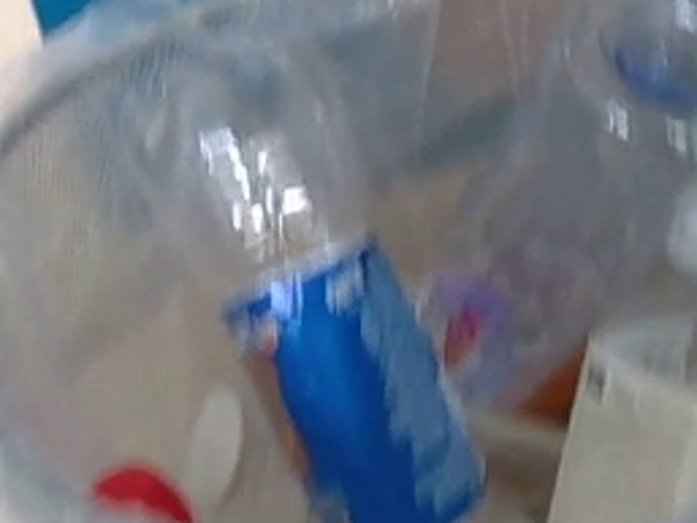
At what distance from the camera does the blue cap located at x=660, y=74 appear? (in centimeters) Leave out the unit.
35.1
Work out how far the spot at x=541, y=98 is from the camera's viewpoint. (in centimeters) Leave out the unit.
38.4
Distance of the spot at x=408, y=472 from the lens? (in centimeters) Leave out the unit.
27.4
